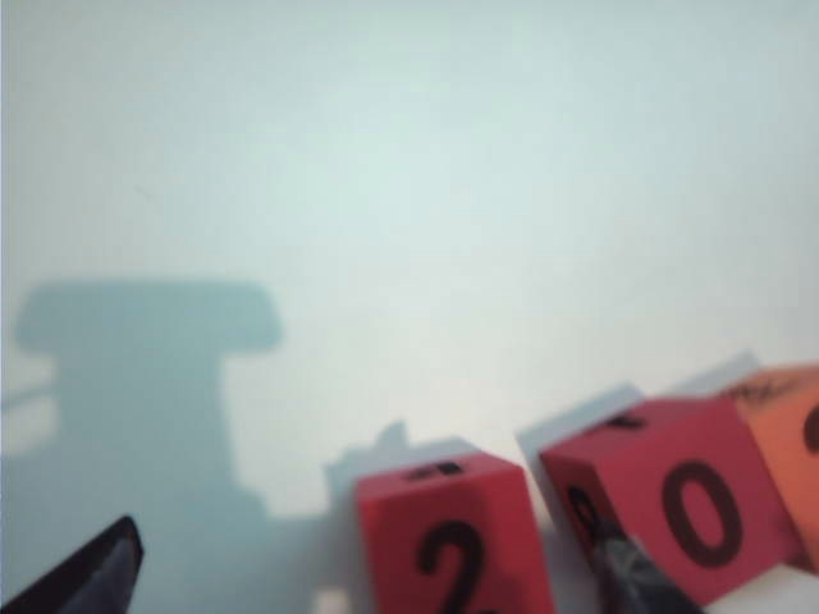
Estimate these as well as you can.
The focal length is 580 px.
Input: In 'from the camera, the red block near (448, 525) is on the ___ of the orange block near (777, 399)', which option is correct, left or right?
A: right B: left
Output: B
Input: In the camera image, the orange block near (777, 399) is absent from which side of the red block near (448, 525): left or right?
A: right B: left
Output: B
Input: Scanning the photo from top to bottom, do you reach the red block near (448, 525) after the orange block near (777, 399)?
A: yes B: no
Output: A
